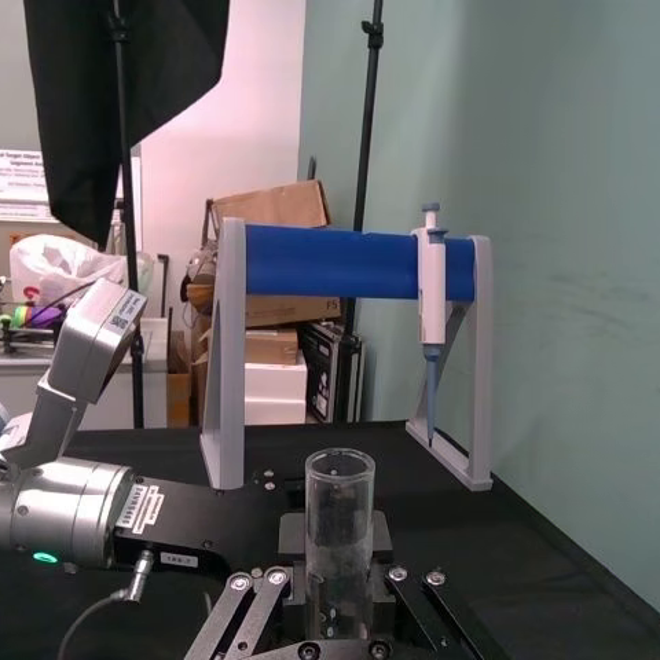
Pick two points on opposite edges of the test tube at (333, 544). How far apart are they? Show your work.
Physical span: about 1.8 cm
Edge pixels: (305, 544), (371, 544)
Span in the image = 371 - 305 = 66 px
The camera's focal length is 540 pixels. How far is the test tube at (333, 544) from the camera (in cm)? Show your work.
Depth = focal length * physical span / span in the image = 540 * 1.8 / 66 = 14.7 cm
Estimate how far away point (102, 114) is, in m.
1.048
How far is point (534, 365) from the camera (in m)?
0.992
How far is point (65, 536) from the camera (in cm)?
29.0
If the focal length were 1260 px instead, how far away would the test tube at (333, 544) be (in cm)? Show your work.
Depth = focal length * physical span / span in the image = 1260 * 1.8 / 66 = 34.4 cm
